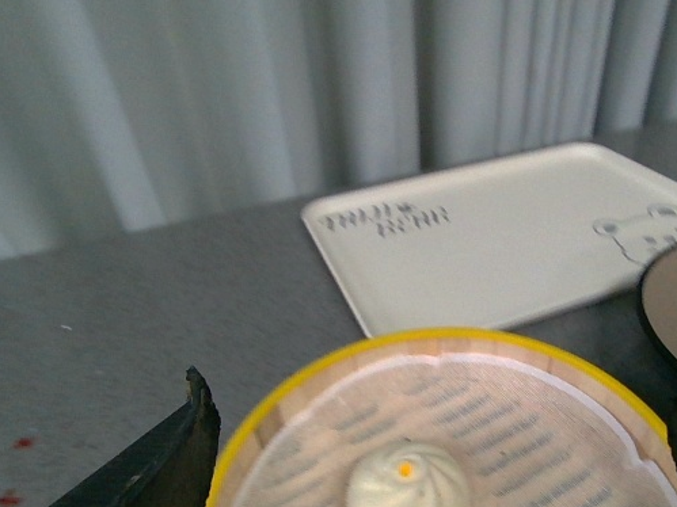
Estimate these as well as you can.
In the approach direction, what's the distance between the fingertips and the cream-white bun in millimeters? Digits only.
85

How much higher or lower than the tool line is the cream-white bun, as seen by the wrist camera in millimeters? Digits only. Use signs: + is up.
-123

